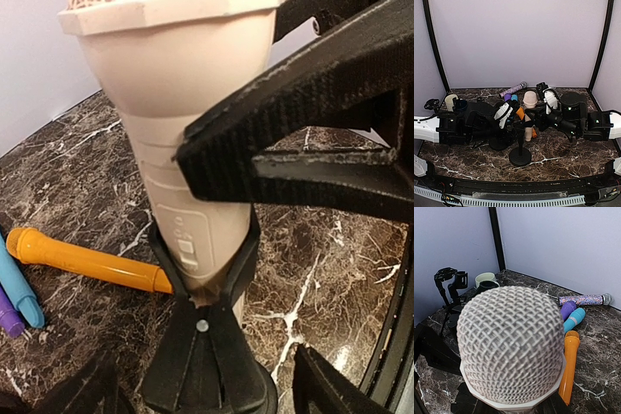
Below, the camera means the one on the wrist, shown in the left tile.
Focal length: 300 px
<question>Which side of the fingers is the handle at (176, 130) on, and how far over? Reply in plain English.</question>
<answer>Approximately 7 mm to the left.</answer>
<question>In the wrist-mounted camera's frame, is an up or a down shift needed to point at the handle at (176, 130)? Reply in plain English.</question>
<answer>Nudge it up.</answer>
